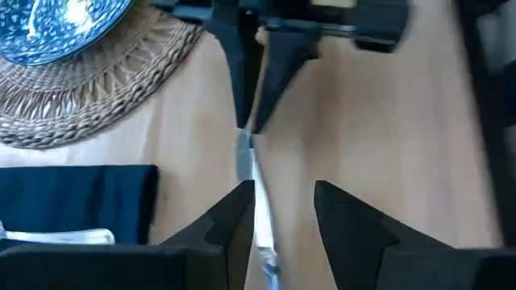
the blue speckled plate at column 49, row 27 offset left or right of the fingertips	0.273m left.
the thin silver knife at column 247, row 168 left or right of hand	Left.
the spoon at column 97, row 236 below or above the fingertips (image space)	Below.
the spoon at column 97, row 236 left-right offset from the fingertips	0.147m left.
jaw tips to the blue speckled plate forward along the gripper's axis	0.256m.
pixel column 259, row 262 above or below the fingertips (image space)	Below.
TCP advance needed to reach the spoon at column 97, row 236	0.083m.
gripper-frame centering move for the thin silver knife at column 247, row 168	0.020m left; 0.037m down.
